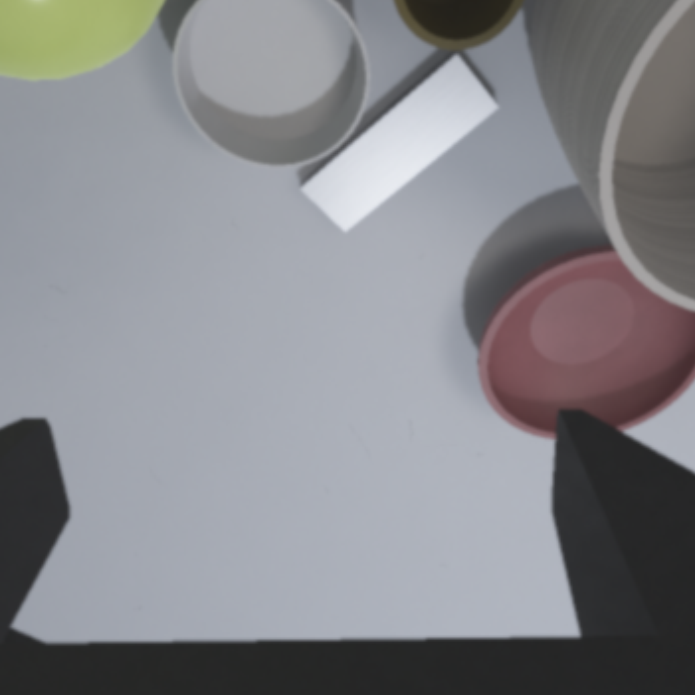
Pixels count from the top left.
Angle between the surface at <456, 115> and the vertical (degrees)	90
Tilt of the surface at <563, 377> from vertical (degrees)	66
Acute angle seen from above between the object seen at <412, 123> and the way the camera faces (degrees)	51
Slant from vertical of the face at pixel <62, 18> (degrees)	54
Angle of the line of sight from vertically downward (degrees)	38
